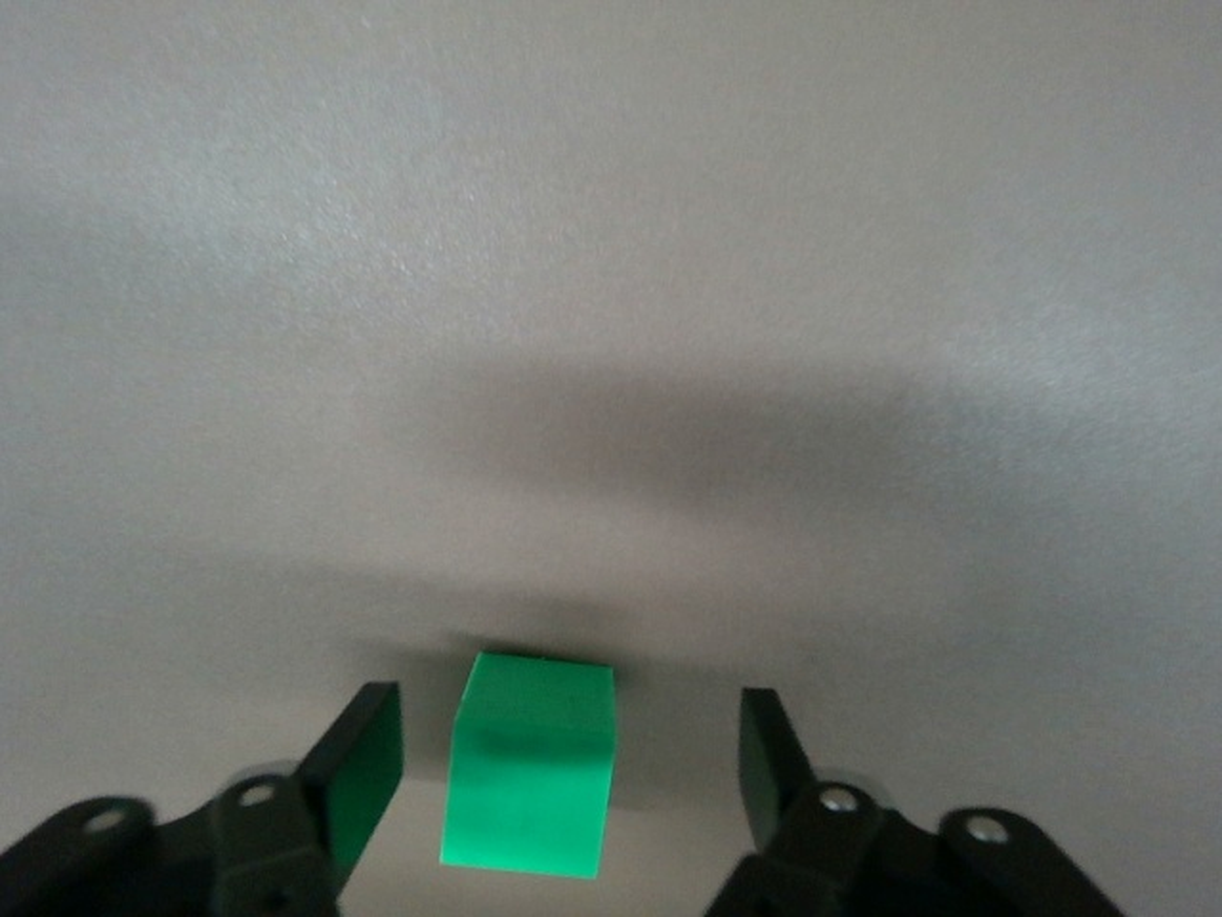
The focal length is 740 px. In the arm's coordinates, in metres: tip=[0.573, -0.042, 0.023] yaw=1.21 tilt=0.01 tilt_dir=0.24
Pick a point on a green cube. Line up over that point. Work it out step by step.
Green cube: at (529, 789)
Where the gripper would land: (570, 746)
Offset right in the image ≈ -0.007 m
Offset up in the image ≈ -0.001 m
Image right, in the arm's axes = (cos(yaw), sin(yaw)) = (cos(1.21), sin(1.21)) = (0.353, 0.936)
Image up, in the arm's axes = (-sin(yaw), cos(yaw)) = (-0.936, 0.353)
Move = offset right × image right + offset up × image up = -0.007 × (0.353, 0.936) + (-0.001) × (-0.936, 0.353) = (-0.002, -0.007) m
Target = tip + move = (0.573, -0.042) + (-0.002, -0.007) = (0.571, -0.049) m
Length of the move = √((-0.002)² + (-0.007)²) = 0.007 m
Lined up before moving (within 0.02 m)? 0.007 < 0.02, so yes
